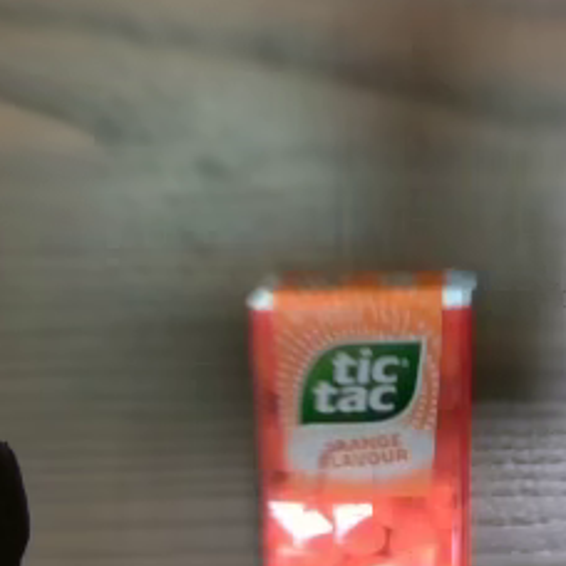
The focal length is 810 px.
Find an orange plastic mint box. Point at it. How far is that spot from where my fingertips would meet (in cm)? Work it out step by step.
Where the fingertips would meet: pixel (396, 501), depth ≈ 9.6 cm
Orange plastic mint box: pixel (366, 336), depth ≈ 13.8 cm
Ahead = object depth − fingertip depth = 13.8 − 9.6 = 4.2 cm
Right of the fingertips ≈ -0.5 cm
Down from the fingertips ≈ -1.3 cm
Distance = √(ahead² + right² + down²) = √(4.2² + (-0.5)² + (-1.3)²) = 4.4 cm
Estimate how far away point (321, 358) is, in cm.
13.8
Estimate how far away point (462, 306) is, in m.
0.14
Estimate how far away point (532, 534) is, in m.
0.15
